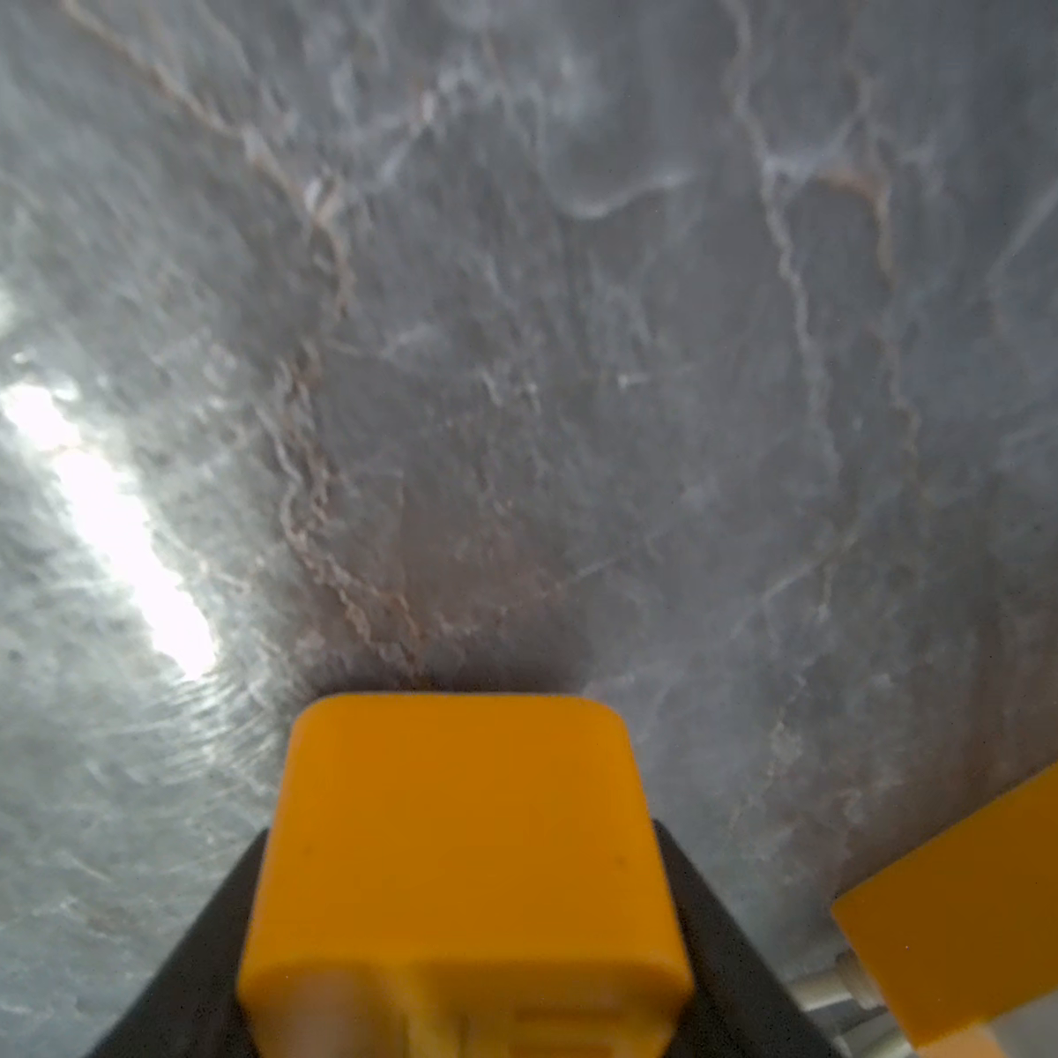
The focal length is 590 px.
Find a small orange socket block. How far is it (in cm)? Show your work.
Location: (465, 923)
Edges: (260, 875), (665, 875)
Size in pixels = 665 - 260 = 405 px
Real size: about 4.6 cm
Distance from the camera = focal length * real size / size in pixels = 590 * 4.6 / 405 = 6.7 cm
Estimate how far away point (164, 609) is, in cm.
7.6
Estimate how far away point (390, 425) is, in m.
0.07
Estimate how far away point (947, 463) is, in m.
0.08
